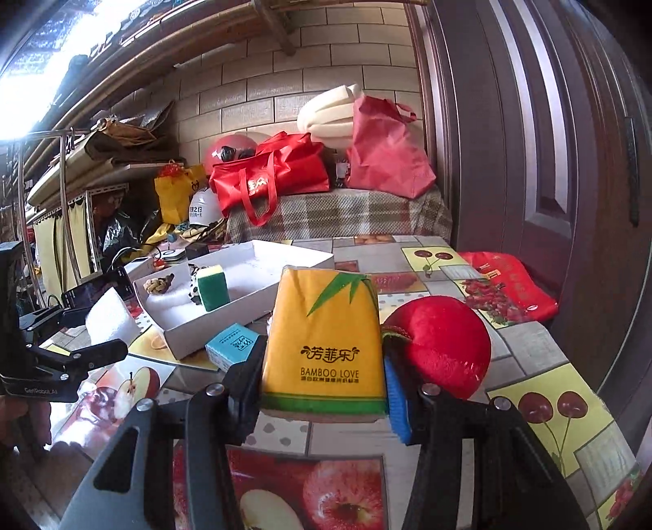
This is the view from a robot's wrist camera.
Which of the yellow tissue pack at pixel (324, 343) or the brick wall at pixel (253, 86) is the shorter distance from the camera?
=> The yellow tissue pack.
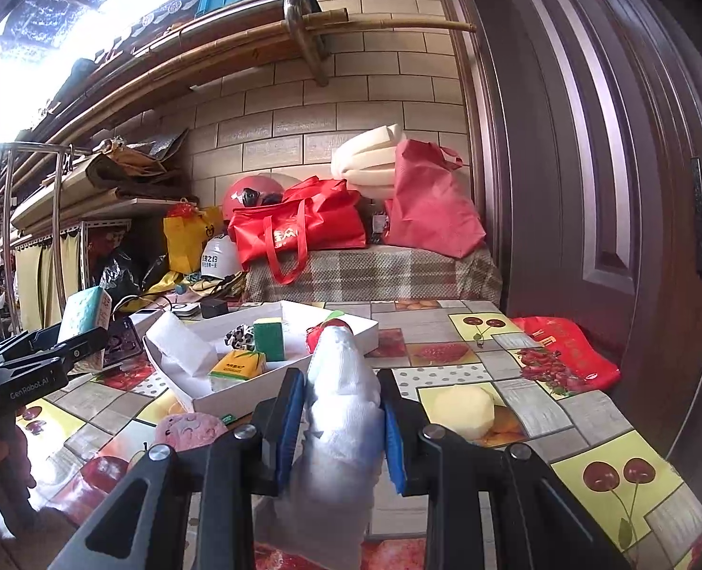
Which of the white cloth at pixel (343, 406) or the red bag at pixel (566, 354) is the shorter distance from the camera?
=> The white cloth.
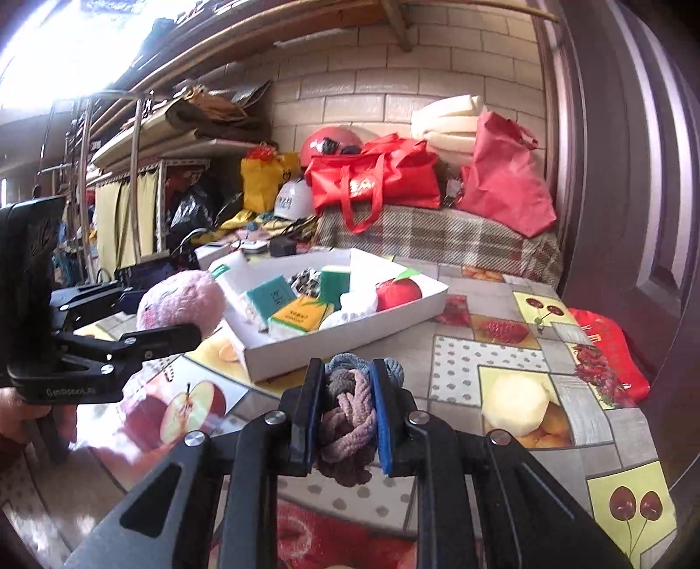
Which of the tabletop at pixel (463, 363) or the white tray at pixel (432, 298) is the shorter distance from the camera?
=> The tabletop.
